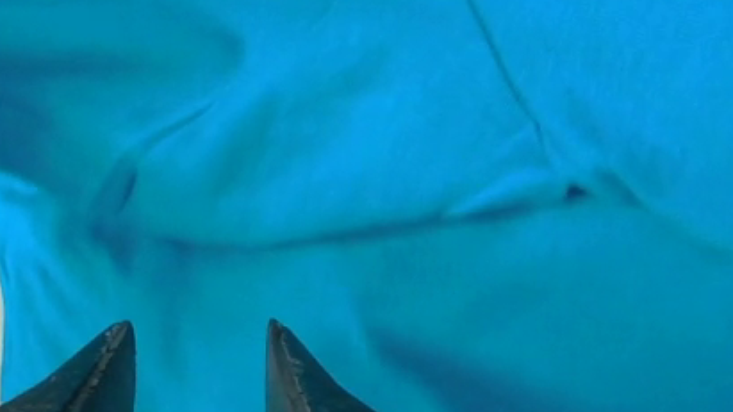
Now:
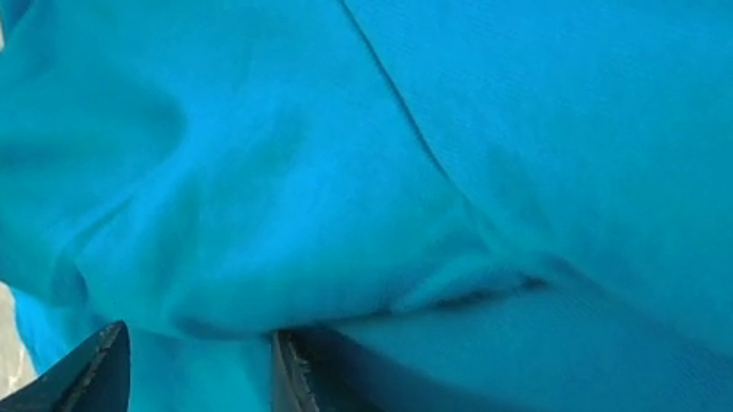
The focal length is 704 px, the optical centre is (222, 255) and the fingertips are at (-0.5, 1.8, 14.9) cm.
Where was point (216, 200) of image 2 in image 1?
[289, 117]
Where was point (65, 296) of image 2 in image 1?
[105, 201]
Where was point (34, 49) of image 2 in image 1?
out of view
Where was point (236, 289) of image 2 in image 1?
[296, 196]
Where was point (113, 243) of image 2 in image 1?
[180, 149]
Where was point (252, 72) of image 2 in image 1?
[335, 8]
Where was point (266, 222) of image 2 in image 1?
[336, 139]
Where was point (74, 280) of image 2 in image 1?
[123, 185]
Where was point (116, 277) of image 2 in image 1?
[174, 182]
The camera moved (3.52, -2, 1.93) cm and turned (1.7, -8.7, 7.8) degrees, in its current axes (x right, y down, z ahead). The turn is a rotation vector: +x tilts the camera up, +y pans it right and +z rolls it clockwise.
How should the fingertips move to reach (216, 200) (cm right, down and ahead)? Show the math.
Same point in image 1: (289, 117)
Lens distortion: small
Without the rotation = (289, 117) rotated by (-1.7, 8.7, -7.8) degrees = (380, 120)
Disparity in x = 380 - 216 = 164 px
Pixels from centre = 380 - 222 = 158 px
Depth = (focal length * move right - pixels from centre * move ahead) / disparity = (704 * 3.52 - 158 * 1.93) / 164 = (2478.08 - 304.94) / 164 = 2173.14 / 164 = 13.3 cm
Right of the camera = (x - centre x) * depth / focal length = (216 - 222) * 13.3 / 704 = -0.1 cm
Down from the camera = (y - centre y) * depth / focal length = (200 - 255) * 13.3 / 704 = -1.0 cm
From the fingertips = (right, down, depth) - fingertips = (-0.1, -1.0, 13.3) - (-0.5, 1.8, 14.9) = (0.4, -2.8, -1.6) cm
Between the fingers? no
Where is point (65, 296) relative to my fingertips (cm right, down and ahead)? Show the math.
Same point in image 1: (105, 201)
Lens distortion: small
Without the rotation = (105, 201) rotated by (-1.7, 8.7, -7.8) degrees = (208, 231)
Disparity in x = 208 - 65 = 143 px
Pixels from centre = 208 - 222 = -14 px
Depth = (focal length * move right - pixels from centre * move ahead) / disparity = (704 * 3.52 - (-14) * 1.93) / 143 = (2478.08 - (-27.02)) / 143 = 2505.1 / 143 = 17.5 cm
Right of the camera = (x - centre x) * depth / focal length = (65 - 222) * 17.5 / 704 = -3.9 cm
Down from the camera = (y - centre y) * depth / focal length = (296 - 255) * 17.5 / 704 = 1.0 cm
From the fingertips = (right, down, depth) - fingertips = (-3.9, 1.0, 17.5) - (-0.5, 1.8, 14.9) = (-3.4, -0.8, 2.6) cm
Between the fingers? no
